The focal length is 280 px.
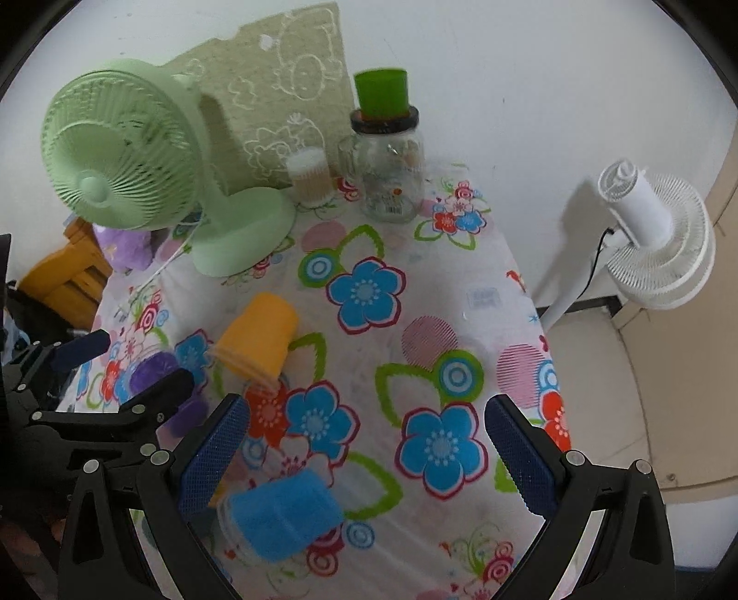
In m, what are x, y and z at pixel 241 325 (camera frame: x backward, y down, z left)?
(-0.232, 0.008, 0.110)

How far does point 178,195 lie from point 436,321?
0.280m

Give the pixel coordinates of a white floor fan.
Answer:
(654, 240)

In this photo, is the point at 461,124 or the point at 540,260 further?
the point at 540,260

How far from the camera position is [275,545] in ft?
0.470

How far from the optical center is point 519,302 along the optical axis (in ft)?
0.893

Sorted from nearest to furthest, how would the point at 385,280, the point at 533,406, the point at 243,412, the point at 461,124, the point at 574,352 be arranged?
the point at 243,412 → the point at 533,406 → the point at 385,280 → the point at 461,124 → the point at 574,352

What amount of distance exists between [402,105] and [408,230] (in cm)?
15.5

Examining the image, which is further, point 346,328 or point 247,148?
point 247,148

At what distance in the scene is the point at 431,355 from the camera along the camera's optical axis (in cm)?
25.9

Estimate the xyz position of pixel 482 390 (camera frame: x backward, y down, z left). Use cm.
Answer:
(-23.6, 6.7, -10.5)

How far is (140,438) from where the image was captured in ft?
0.270

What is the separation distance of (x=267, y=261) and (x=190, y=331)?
136 mm

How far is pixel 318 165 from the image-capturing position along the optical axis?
1.074 feet

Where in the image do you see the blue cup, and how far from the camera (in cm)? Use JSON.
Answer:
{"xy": [281, 516], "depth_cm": 15.5}

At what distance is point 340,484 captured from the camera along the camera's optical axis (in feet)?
0.697

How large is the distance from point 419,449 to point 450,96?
0.446 meters

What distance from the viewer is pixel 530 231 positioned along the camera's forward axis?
22.00 inches

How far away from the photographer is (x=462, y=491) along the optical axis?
0.642 feet

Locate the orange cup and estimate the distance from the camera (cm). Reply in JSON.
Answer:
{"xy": [256, 339], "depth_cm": 22.5}
